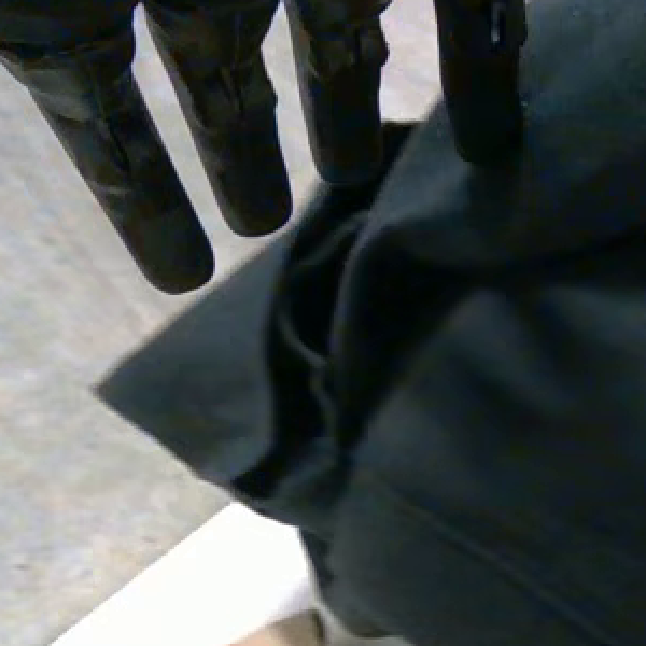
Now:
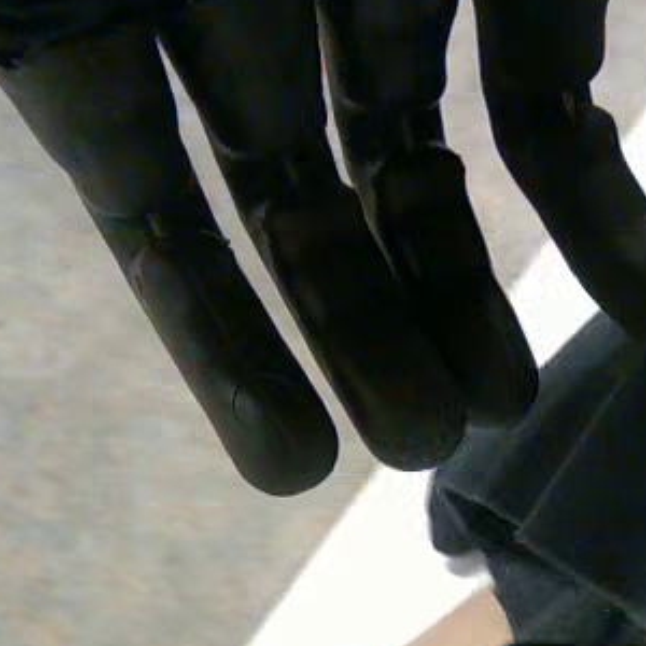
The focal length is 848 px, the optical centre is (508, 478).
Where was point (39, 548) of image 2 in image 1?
out of view
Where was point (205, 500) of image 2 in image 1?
out of view
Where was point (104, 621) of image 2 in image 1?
out of view
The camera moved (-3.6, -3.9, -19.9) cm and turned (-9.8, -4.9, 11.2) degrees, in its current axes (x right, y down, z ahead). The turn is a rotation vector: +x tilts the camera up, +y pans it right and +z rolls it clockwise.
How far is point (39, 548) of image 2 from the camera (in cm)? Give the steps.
Same point in image 1: out of view, so can't triangulate
Depth ≈ 67.5 cm
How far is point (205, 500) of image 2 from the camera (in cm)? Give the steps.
Same point in image 1: out of view, so can't triangulate
Depth ≈ 73.4 cm
